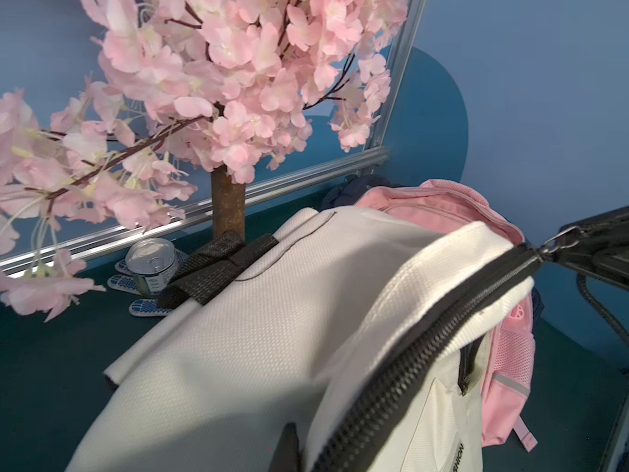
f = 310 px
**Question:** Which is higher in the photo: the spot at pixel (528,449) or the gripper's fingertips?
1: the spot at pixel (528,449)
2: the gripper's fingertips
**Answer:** 2

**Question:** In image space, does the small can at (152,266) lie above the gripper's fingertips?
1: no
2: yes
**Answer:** 2

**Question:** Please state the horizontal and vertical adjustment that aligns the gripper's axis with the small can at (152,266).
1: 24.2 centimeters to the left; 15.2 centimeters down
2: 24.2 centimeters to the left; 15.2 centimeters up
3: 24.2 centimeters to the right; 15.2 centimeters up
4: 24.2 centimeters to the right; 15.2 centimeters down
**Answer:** 1

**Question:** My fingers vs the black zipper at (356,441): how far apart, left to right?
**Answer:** 1.0 centimeters to the right

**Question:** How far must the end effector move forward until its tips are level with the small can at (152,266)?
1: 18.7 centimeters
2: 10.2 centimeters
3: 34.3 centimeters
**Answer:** 3

